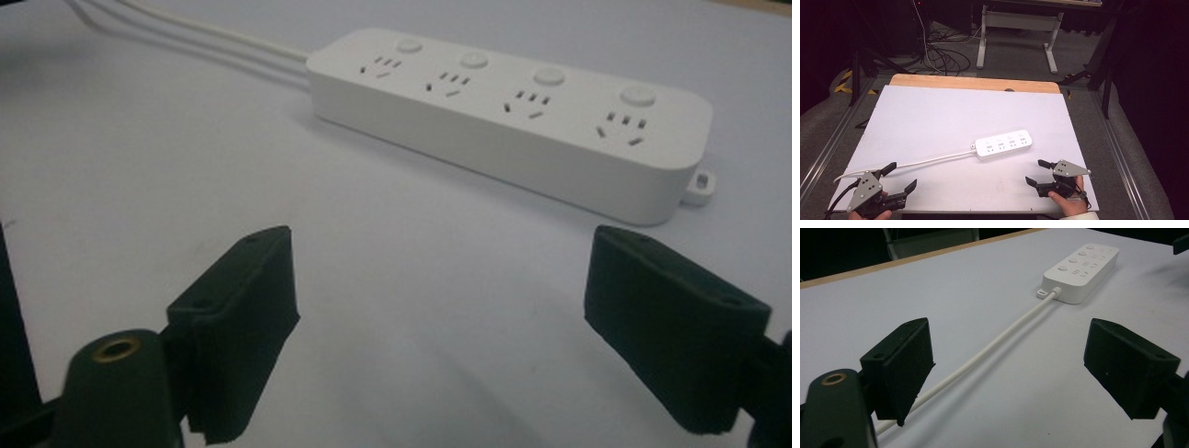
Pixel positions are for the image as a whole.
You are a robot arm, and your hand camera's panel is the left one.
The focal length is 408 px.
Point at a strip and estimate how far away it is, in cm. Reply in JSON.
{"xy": [509, 117], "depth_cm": 18.0}
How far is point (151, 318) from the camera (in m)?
0.153
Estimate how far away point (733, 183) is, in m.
0.189
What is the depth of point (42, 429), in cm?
5.4
